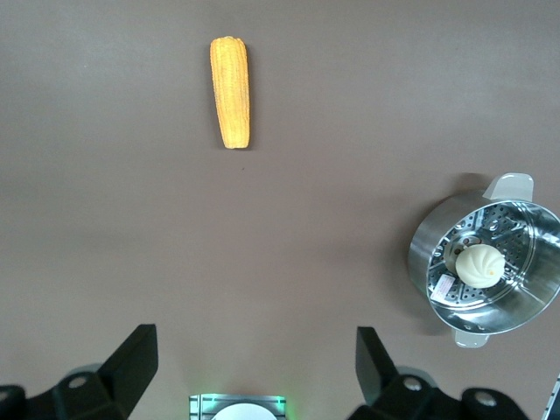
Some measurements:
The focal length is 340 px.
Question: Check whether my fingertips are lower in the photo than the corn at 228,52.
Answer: Yes.

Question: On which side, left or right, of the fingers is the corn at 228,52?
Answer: Left.

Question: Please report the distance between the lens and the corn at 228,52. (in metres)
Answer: 0.463m.

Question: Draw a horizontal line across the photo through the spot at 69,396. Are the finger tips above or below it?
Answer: Above.

